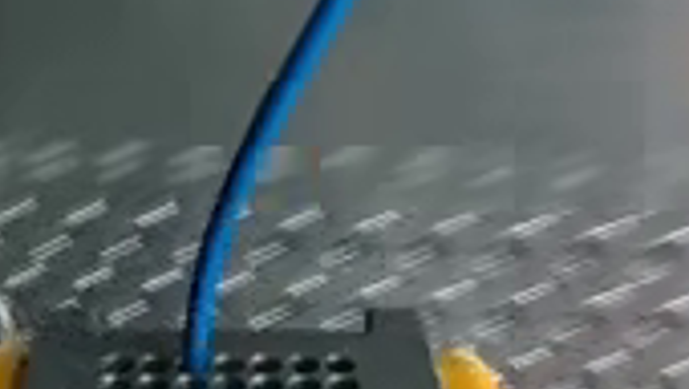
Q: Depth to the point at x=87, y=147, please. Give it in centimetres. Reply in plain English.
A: Roughly 32.0 centimeters.
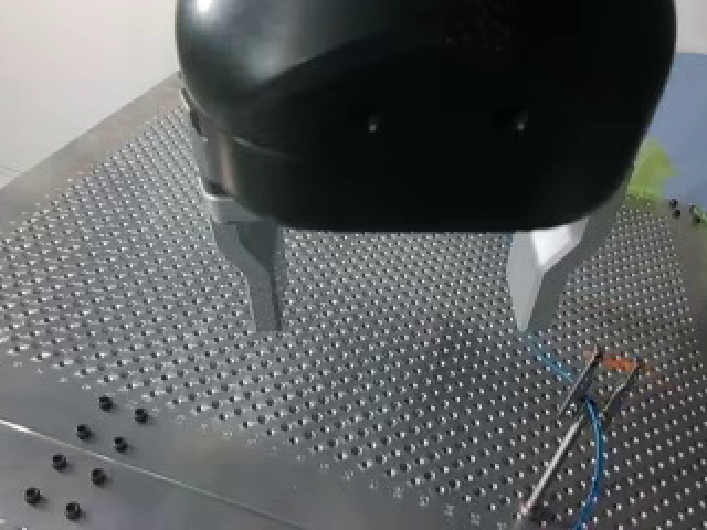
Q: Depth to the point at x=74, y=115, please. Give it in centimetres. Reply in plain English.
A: Roughly 188.9 centimeters.
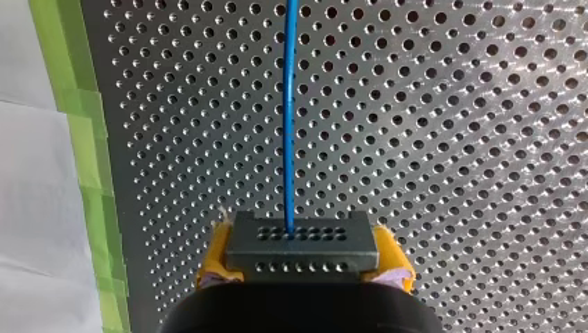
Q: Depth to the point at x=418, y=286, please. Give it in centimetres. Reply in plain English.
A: Roughly 42.2 centimeters.
